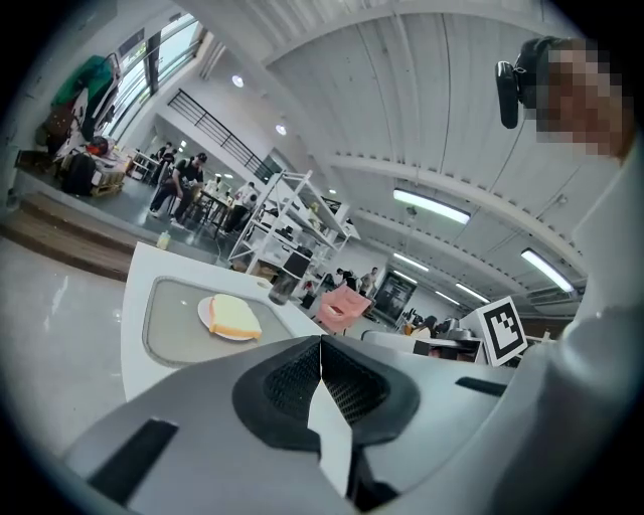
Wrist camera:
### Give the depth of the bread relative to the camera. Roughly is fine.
0.3 m

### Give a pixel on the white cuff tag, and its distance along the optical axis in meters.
I can't tell, because I don't see any white cuff tag.

